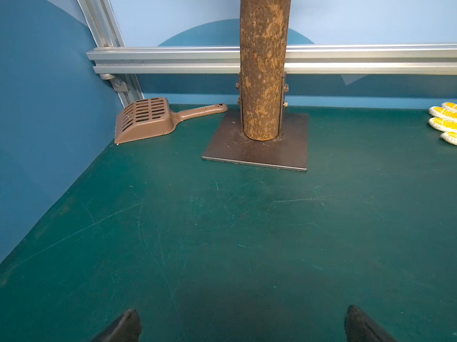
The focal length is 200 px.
Operator: I need the approach-axis distance from the fingertips to the square metal plate at [254, 151]. (Unit: inches)
Robot: 8.5 in.
Operator: How far across, left or right, is the square metal plate at [254, 151] from the jaws in inches?
Robot: Right by 0.6 in.
